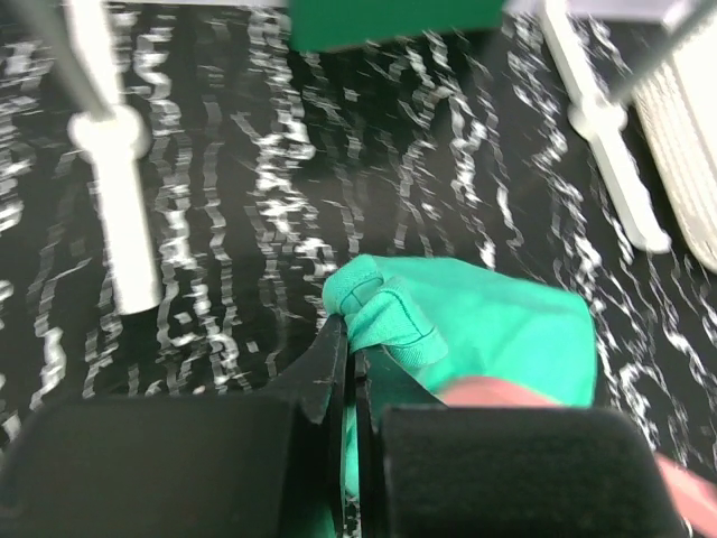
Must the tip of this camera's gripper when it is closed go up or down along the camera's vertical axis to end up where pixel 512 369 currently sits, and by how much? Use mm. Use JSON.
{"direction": "down", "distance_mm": 64}

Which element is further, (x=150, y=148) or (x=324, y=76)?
(x=324, y=76)

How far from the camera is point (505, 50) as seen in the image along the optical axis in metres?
0.58

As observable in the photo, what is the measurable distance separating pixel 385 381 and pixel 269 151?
42.2cm

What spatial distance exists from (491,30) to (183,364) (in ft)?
1.85

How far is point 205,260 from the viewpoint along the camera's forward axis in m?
0.42

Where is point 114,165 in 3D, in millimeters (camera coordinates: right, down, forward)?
(-234, -103, 413)

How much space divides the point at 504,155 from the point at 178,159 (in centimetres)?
37.0

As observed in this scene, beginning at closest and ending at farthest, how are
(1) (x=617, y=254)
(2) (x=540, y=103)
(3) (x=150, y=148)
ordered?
(3) (x=150, y=148)
(1) (x=617, y=254)
(2) (x=540, y=103)

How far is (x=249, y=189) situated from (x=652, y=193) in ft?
1.61

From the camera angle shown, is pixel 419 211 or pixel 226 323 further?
pixel 419 211

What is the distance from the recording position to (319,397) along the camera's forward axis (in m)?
0.08

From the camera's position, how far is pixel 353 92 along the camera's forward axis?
1.685ft

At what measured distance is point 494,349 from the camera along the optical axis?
0.37 meters

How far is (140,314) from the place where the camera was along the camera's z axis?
0.40 metres

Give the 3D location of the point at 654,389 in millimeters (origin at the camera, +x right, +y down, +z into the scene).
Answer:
(317, 125, 464)

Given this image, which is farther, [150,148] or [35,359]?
[150,148]

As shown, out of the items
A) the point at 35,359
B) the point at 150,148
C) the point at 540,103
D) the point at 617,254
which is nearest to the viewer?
the point at 35,359

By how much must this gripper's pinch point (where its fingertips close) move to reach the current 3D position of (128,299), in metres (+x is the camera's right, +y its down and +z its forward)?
(-0.200, 0.004, 0.228)

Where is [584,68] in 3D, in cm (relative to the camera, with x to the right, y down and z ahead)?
(29.2, -26.6, 56.4)

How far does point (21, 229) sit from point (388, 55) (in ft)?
1.45

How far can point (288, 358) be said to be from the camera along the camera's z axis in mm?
408

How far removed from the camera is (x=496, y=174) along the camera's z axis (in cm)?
51.4

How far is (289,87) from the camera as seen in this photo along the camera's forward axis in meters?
0.50

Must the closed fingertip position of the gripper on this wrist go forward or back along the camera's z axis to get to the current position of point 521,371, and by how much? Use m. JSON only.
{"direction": "forward", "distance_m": 0.230}

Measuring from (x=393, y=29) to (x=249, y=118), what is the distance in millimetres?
214

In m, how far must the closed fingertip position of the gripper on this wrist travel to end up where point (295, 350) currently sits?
0.27
